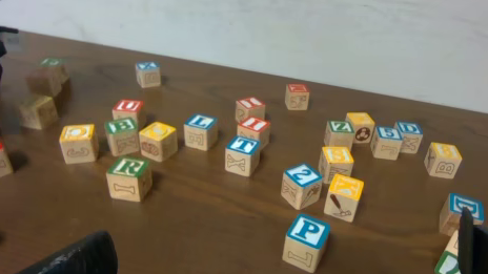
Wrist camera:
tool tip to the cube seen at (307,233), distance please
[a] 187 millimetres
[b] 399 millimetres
[a]
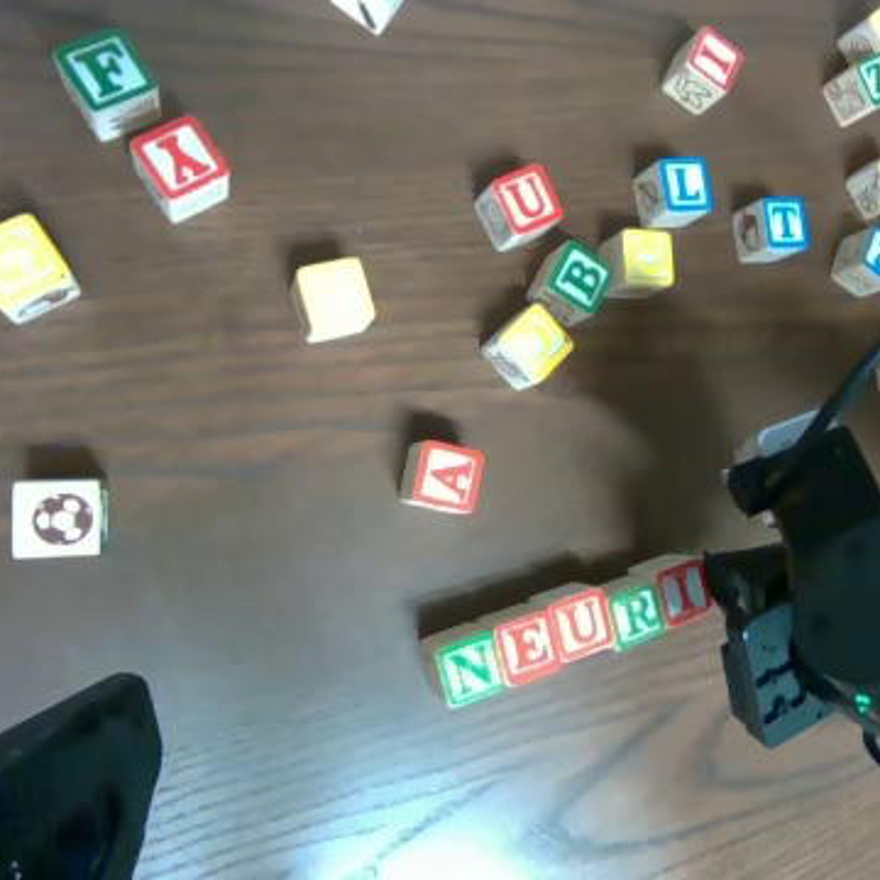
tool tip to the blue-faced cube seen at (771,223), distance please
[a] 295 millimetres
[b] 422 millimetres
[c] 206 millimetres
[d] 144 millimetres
[b]
